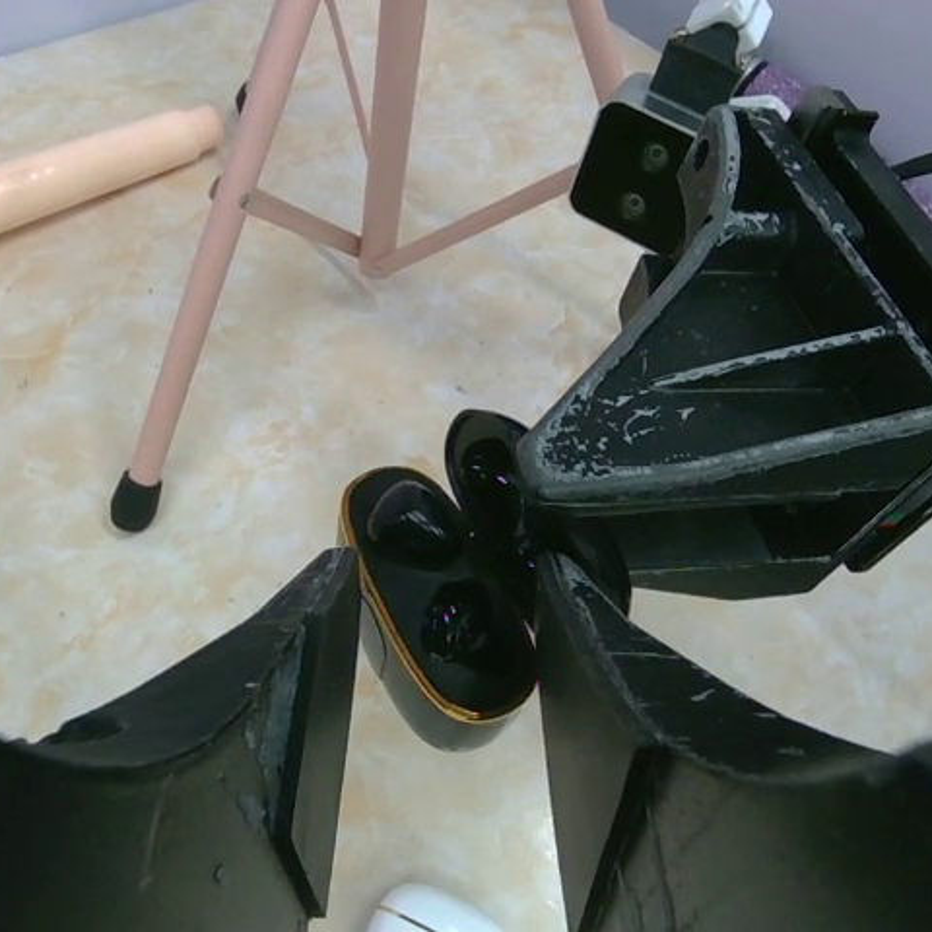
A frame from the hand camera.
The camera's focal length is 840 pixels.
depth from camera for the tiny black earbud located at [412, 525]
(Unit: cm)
Approximately 15.1cm.

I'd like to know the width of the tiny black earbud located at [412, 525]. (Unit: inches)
Roughly 0.7in.

